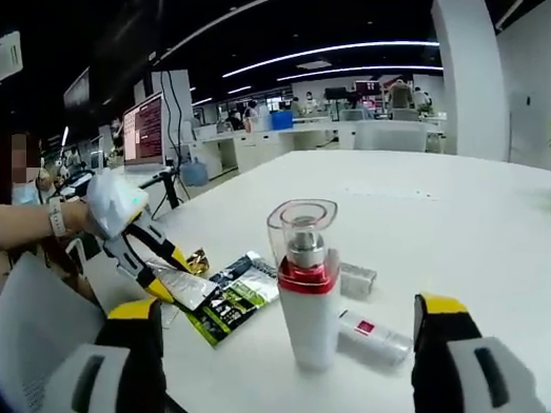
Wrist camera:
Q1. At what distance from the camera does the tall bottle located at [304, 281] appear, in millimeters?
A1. It's 127 millimeters away.

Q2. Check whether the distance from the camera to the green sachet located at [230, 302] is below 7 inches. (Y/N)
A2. N

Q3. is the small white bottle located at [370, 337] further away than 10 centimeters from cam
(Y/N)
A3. Y

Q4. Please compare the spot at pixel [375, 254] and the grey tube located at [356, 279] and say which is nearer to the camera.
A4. The grey tube located at [356, 279] is nearer the lens.

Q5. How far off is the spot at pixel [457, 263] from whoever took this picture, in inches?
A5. I'd estimate 9.6 inches.

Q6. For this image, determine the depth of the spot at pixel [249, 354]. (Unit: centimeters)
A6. Roughly 20.1 centimeters from the viewpoint.

